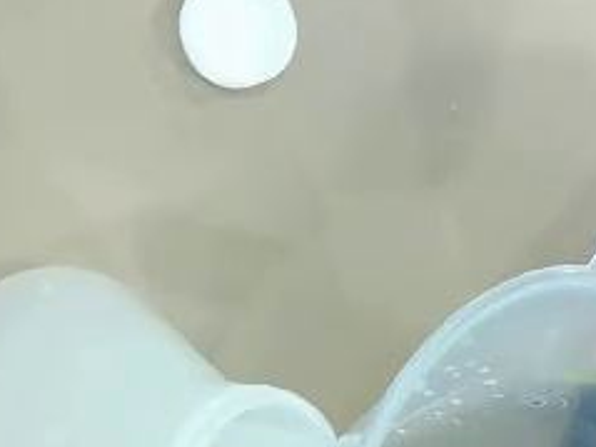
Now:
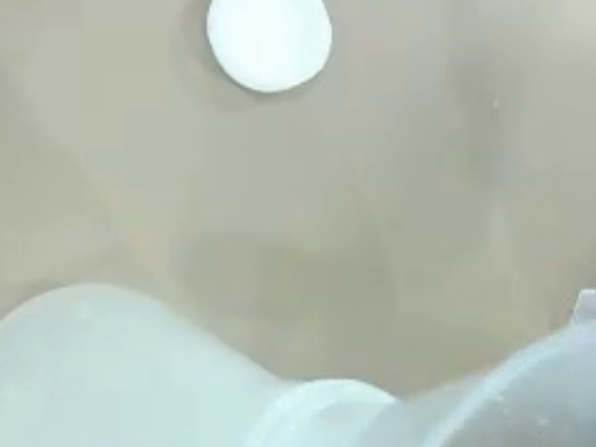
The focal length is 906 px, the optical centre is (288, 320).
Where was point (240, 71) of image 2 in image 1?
[208, 68]
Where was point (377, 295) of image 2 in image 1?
[326, 283]
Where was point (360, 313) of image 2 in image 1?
[309, 299]
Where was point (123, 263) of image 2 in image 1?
[89, 247]
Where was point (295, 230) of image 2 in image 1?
[251, 221]
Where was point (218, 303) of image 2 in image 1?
[175, 286]
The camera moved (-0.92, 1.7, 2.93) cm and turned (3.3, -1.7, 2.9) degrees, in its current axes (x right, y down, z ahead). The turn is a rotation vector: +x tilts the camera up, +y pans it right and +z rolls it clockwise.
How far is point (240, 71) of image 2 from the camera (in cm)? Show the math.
In image 1: (208, 68)
Lens distortion: too large to triangulate
Depth ≈ 36.1 cm
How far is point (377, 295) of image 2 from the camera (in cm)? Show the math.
In image 1: (326, 283)
Lens distortion: small
With the camera's turn undone = (326, 283) rotated by (-3.3, 1.7, -2.9) degrees = (352, 333)
Shift in y = 333 - 295 = 38 px
Pixels from centre = 333 - 320 = 13 px
Depth = (focal length · move down - pixels from centre · move ahead) / shift = (906 · 1.7 - 13 · 2.93) / 38 = (1540.2 - 38.09) / 38 = 1502.11 / 38 = 39.5 cm
